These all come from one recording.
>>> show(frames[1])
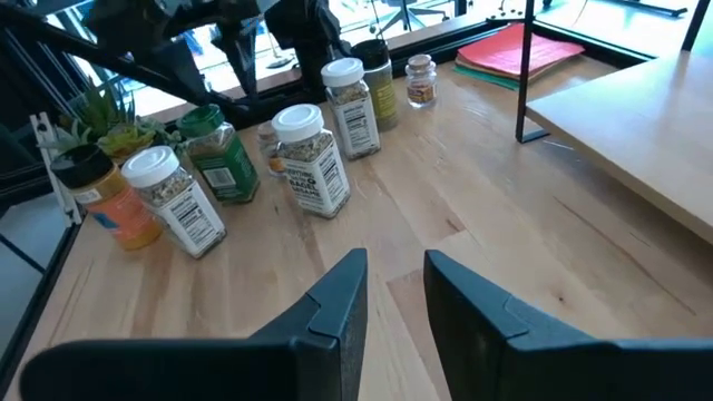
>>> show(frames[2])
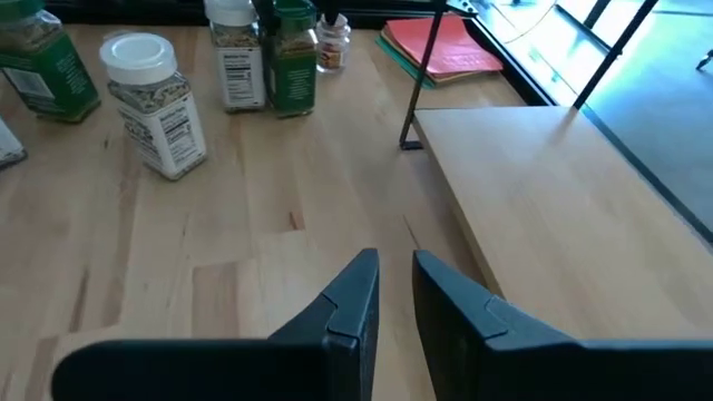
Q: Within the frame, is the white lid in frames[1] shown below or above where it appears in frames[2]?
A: Below
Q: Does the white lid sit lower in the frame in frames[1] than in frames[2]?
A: Yes
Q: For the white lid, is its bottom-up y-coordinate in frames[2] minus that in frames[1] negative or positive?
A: Positive
